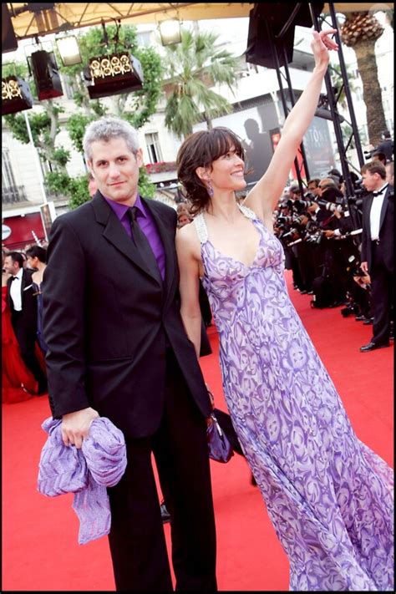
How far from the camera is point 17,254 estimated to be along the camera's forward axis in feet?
28.4

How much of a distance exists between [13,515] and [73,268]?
2.67 metres

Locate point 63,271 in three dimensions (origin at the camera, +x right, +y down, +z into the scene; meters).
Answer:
(-0.43, -0.08, 2.19)

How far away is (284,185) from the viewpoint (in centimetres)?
275

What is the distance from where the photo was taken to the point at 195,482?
2.37 meters

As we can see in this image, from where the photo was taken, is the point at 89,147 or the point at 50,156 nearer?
the point at 89,147

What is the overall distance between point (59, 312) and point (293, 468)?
1.01 metres

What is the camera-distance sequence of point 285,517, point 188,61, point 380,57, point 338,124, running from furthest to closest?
point 380,57 > point 188,61 > point 338,124 > point 285,517

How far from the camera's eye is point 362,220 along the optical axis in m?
7.13

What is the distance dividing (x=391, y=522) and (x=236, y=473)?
1813 mm

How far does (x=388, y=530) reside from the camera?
2529 millimetres

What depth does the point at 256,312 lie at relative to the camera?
8.20 ft

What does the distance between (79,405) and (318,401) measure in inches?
35.2

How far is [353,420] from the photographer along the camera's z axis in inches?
181

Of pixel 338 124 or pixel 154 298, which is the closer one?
pixel 154 298

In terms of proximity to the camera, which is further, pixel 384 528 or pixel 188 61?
pixel 188 61

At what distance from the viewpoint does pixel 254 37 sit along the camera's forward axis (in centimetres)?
1006

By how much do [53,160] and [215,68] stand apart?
10350 mm

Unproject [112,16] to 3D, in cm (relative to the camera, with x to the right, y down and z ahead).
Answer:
(-133, -437, 1054)

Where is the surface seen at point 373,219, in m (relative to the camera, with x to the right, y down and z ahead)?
(1.73, -0.77, 6.71)

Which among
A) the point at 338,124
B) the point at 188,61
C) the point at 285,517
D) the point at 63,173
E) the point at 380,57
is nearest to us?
the point at 285,517

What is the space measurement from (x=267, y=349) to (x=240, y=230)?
47 centimetres

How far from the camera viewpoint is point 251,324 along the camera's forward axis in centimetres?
251
